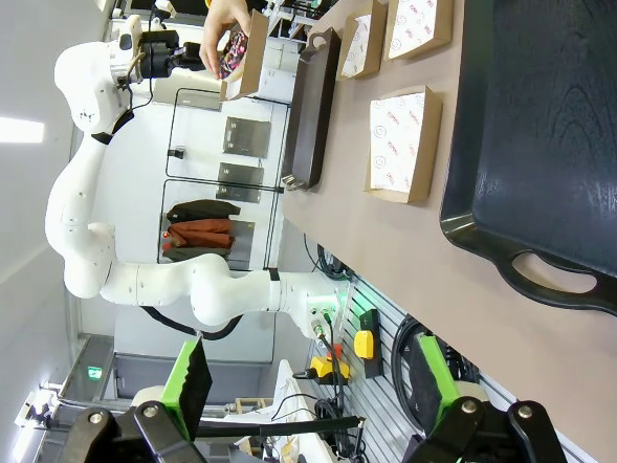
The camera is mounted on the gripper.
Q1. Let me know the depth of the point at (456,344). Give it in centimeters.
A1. 37.4 centimeters

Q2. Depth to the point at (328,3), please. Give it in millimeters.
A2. 2761 millimeters

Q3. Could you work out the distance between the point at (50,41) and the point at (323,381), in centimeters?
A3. 328.5 centimeters

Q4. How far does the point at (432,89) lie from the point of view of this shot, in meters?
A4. 0.457 meters

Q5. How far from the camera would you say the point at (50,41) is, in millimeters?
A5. 2363 millimeters

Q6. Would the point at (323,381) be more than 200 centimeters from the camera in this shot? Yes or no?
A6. No

